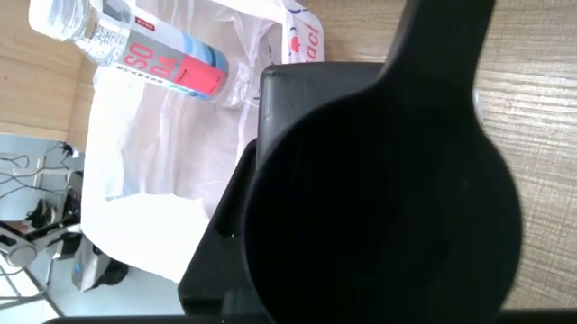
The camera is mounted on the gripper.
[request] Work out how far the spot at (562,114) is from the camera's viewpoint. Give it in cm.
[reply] 20.3
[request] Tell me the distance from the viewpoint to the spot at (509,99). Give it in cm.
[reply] 21.9
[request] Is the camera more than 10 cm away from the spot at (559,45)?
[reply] yes
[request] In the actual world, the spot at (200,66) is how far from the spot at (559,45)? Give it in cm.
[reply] 29.0
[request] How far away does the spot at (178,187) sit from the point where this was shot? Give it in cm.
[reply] 40.5
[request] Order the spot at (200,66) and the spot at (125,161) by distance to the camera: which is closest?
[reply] spot at (200,66)
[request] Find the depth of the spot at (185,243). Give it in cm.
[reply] 27.2
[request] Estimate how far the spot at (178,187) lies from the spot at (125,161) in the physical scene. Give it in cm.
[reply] 7.7
